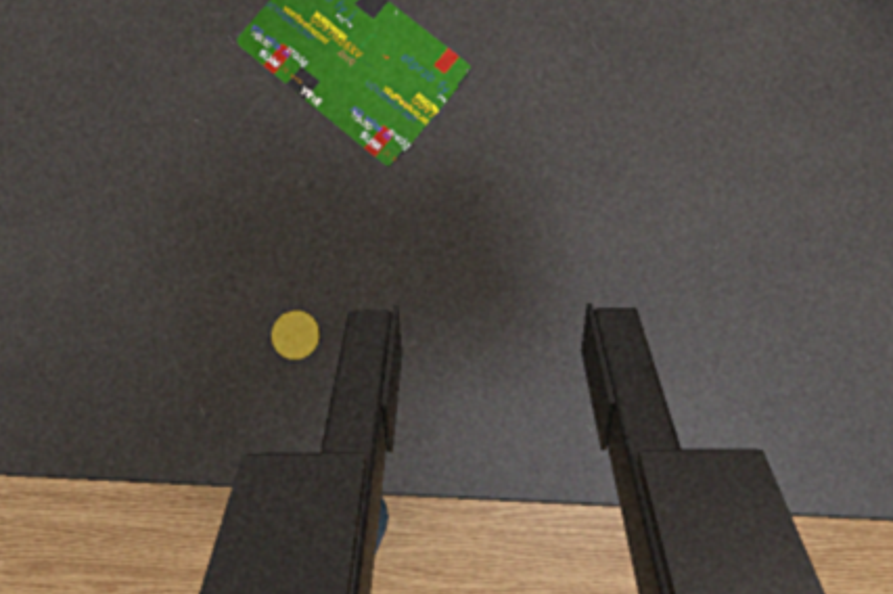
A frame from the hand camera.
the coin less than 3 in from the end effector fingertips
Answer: No.
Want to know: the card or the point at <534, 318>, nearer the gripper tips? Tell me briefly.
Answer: The point at <534, 318>.
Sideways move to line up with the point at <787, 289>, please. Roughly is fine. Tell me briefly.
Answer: Maybe 5 in to the right.
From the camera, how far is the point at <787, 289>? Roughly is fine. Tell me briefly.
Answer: 10 in from the camera.
